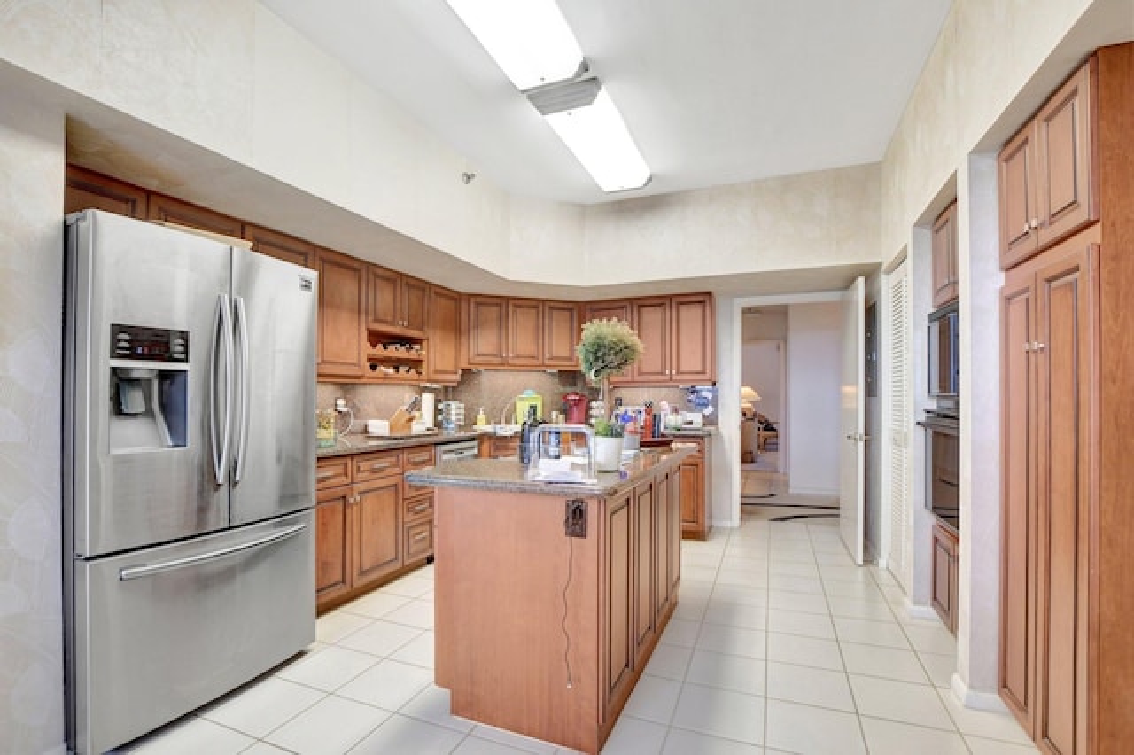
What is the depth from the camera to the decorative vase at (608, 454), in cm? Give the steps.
Edge pixels: (608, 436), (608, 472)
Actual size parallel to the image plane ≈ 14.9 cm
Size in the image = 472 - 436 = 36 px
Focal length ≈ 520 px
Depth = focal length · actual size / size in the image = 520 · 14.9 / 36 = 215.2 cm
